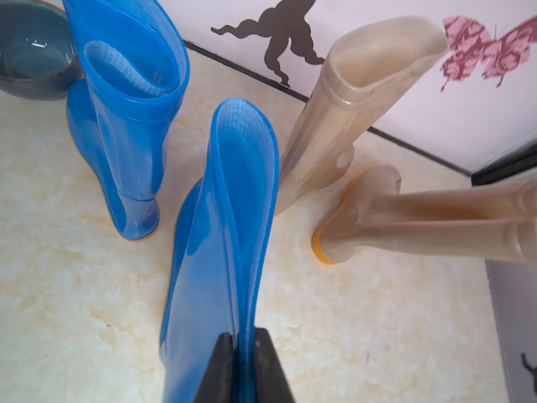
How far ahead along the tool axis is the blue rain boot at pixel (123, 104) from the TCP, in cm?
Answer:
6.5
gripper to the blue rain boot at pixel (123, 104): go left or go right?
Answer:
left
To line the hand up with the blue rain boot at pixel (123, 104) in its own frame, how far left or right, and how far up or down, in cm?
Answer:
5.4 to the left and 7.3 up
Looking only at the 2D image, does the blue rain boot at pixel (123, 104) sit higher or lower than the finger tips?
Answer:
higher
